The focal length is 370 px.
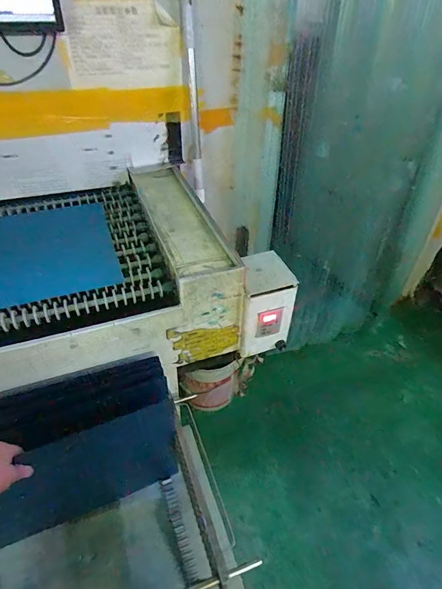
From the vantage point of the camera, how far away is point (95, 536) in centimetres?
88.7

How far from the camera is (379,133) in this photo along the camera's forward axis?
1.271 metres

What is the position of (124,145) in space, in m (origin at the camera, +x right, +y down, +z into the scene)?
(-0.279, -0.430, 1.073)

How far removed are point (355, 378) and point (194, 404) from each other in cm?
78.9

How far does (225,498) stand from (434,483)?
32.53 inches

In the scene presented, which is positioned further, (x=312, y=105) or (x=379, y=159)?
(x=379, y=159)

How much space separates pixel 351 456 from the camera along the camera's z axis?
1550mm

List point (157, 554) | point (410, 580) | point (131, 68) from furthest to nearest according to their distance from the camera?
point (410, 580) → point (131, 68) → point (157, 554)

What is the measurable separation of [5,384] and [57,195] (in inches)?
23.47

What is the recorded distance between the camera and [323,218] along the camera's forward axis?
4.658 ft

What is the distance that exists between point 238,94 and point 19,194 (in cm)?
69.9

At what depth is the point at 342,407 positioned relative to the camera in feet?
5.608

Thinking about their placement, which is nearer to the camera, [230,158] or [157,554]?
[157,554]

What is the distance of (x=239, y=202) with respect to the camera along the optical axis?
131.3cm

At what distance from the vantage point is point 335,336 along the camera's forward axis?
6.068 feet

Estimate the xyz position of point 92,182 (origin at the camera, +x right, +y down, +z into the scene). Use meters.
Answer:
(-0.387, -0.337, 1.116)

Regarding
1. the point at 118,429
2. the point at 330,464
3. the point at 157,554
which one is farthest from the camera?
the point at 330,464

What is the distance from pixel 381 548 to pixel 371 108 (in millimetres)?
1542

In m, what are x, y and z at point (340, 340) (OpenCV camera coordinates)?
(0.600, 0.230, 1.871)

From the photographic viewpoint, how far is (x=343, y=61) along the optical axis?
3.706 feet

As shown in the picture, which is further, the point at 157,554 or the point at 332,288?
the point at 332,288

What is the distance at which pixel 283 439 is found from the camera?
1.650 metres

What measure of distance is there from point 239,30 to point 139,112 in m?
0.338
